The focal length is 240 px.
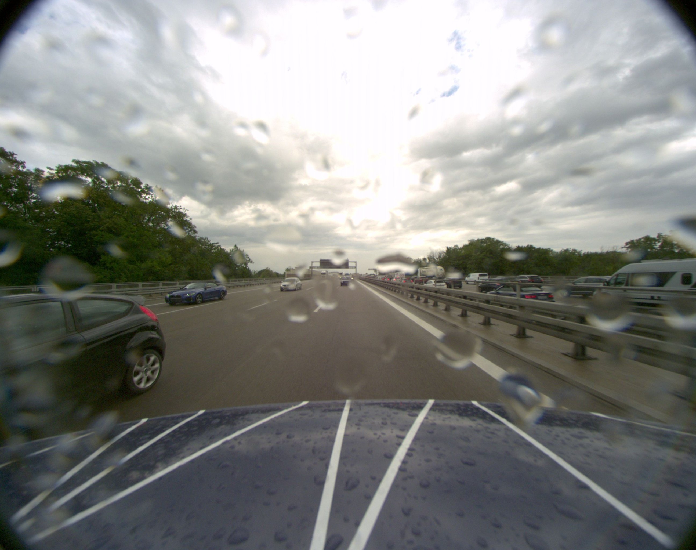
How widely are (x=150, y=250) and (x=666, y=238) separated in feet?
263

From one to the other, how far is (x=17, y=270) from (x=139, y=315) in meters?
34.7

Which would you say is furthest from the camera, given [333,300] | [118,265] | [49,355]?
[118,265]

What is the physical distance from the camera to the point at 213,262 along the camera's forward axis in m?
41.5

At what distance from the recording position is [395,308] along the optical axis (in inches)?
451

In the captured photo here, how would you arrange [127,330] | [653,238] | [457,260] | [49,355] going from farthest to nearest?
[457,260]
[653,238]
[127,330]
[49,355]

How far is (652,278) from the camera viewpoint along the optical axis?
1085cm

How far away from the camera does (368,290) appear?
76.5ft

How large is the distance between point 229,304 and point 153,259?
24.6 metres

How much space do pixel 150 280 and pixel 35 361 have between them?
104 ft

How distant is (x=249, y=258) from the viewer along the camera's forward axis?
1982 inches

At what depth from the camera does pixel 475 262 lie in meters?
74.5

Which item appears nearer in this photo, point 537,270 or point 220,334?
point 220,334

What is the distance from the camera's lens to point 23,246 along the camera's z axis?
71.3ft

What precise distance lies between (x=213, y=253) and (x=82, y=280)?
1865 centimetres

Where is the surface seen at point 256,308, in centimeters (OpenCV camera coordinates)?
(-494, 166, 1300)

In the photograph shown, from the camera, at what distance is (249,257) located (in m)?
49.3

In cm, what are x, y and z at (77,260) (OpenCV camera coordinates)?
(-3110, -193, 2793)

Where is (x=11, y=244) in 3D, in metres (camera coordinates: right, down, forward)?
(-30.08, -2.98, 21.77)

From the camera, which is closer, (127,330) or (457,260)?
(127,330)

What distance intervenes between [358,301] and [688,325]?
45.3 feet

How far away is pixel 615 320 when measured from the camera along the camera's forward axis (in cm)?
1078

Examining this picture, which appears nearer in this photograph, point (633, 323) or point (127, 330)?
point (127, 330)
